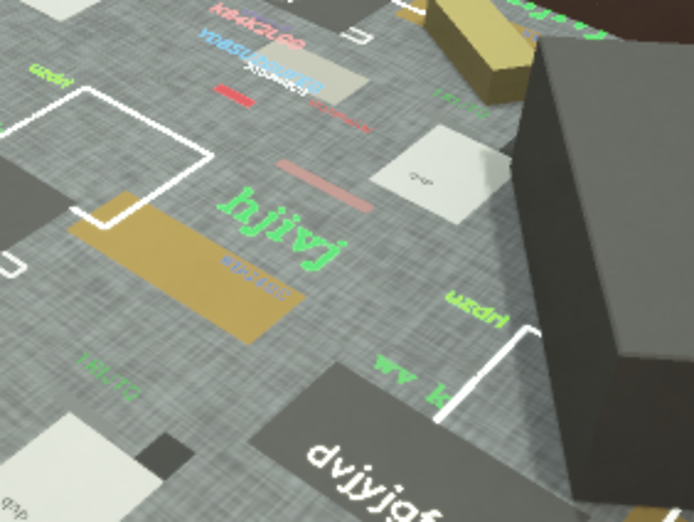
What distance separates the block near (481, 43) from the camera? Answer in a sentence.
It's about 49 cm away.
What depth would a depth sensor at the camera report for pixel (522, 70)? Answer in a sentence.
I'd say 48 cm.
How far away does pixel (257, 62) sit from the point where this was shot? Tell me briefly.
Close to 49 cm.
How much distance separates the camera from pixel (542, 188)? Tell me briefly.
Roughly 40 cm.
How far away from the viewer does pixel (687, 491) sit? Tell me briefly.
34 cm or so.
